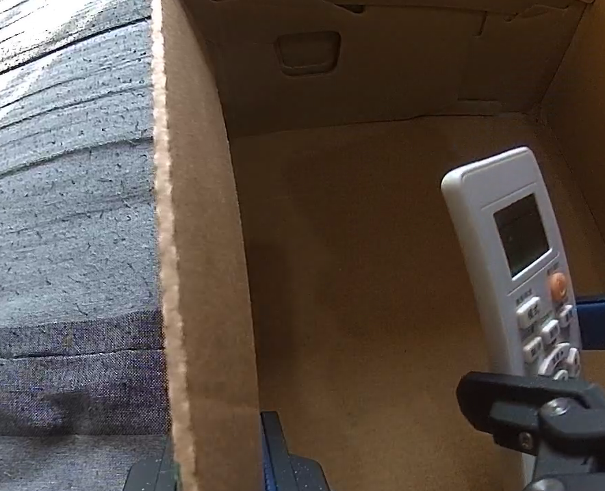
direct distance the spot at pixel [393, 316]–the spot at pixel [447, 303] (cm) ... 2.7
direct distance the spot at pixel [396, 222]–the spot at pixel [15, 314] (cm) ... 18.9
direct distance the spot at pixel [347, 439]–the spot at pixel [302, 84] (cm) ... 15.9
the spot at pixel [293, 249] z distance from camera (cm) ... 18.7
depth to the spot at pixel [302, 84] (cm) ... 19.5
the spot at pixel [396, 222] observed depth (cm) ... 19.6
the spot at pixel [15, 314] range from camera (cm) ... 16.7
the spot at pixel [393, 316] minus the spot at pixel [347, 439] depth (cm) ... 2.4
